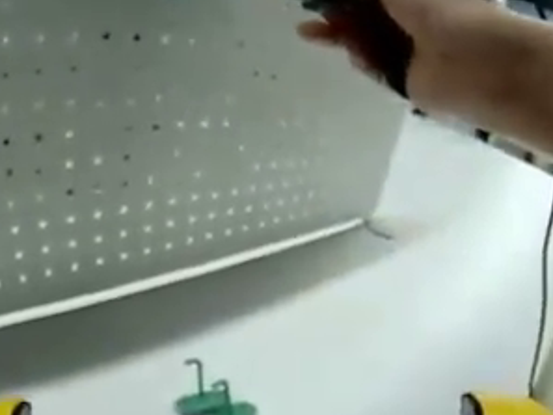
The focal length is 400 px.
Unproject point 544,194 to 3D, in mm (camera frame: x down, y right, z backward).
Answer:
(-54, 1000, -1229)

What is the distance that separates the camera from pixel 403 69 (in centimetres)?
22.0

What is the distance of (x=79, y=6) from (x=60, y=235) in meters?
0.193

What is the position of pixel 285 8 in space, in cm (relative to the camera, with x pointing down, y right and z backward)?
(-19.7, 1.2, -35.8)

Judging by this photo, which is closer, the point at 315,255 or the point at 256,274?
the point at 256,274

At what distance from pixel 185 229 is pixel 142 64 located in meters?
0.182

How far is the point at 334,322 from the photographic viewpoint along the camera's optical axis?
1.393 feet

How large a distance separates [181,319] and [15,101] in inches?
10.13

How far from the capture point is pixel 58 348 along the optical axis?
302 mm

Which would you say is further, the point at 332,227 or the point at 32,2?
the point at 332,227

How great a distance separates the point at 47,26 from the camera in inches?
8.88

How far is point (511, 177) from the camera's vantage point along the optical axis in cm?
129.5

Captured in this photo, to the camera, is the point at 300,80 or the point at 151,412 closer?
the point at 151,412

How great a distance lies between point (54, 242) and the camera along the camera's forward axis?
309 millimetres

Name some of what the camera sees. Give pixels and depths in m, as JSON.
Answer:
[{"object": "upright white pegboard", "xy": [49, 114], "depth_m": 0.258}, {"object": "white round-edged table", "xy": [386, 322], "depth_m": 0.441}]

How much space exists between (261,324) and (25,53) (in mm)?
333

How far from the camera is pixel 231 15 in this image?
32.3 centimetres

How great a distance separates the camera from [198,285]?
1.420ft
